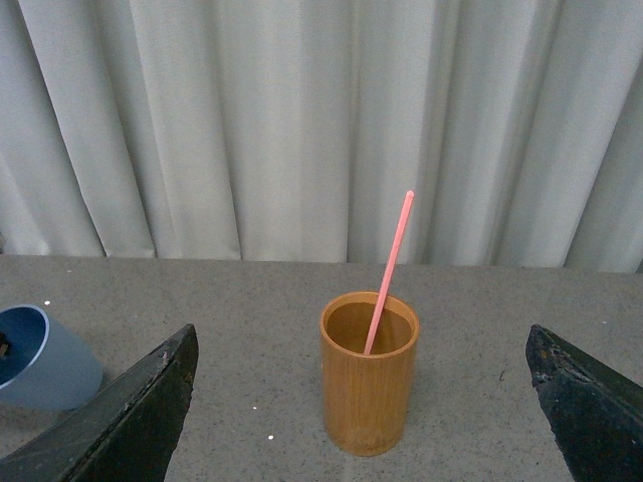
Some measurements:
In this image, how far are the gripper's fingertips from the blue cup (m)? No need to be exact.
0.35
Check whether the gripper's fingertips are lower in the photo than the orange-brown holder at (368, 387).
no
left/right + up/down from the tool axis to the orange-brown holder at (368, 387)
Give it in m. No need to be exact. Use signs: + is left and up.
-0.03, -0.19
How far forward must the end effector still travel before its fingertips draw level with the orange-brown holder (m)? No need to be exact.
0.14
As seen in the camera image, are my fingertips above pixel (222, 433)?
yes
